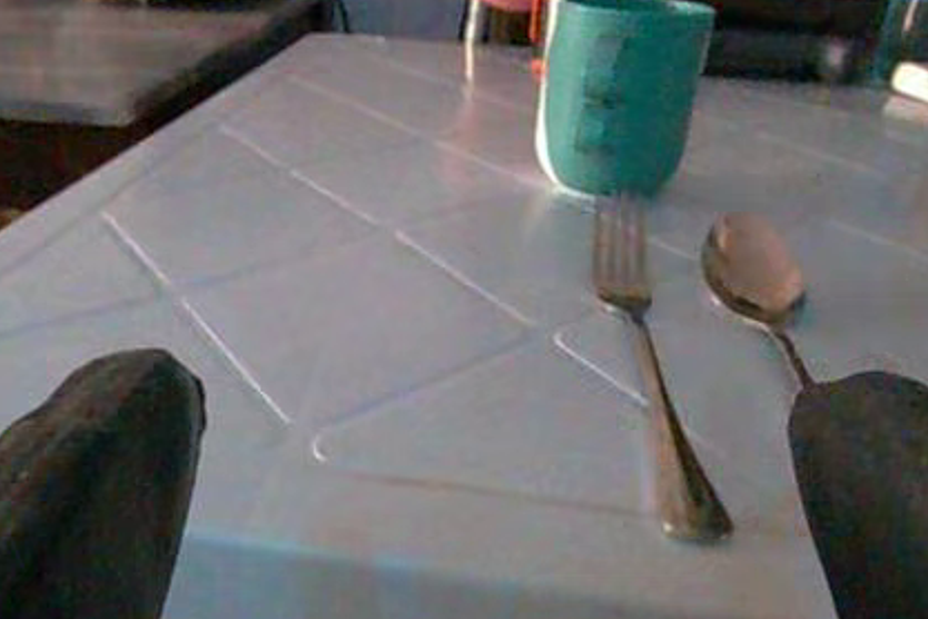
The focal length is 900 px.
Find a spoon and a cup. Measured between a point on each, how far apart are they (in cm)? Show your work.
Spoon: pixel (751, 270), depth ~ 35.0 cm
Cup: pixel (622, 52), depth ~ 41.2 cm
Gap across the image ~ 11.1 cm
Depth gap = 41.2 - 35.0 = 6.2 cm
Straight-line distance = sqrt(gap across the image**2 + depth gap**2) = sqrt(11.1**2 + 6.2**2) = 12.7 cm
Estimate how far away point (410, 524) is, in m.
0.228
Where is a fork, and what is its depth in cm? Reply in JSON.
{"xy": [693, 513], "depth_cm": 23.4}
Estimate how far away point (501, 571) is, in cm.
21.5
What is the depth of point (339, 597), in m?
0.223
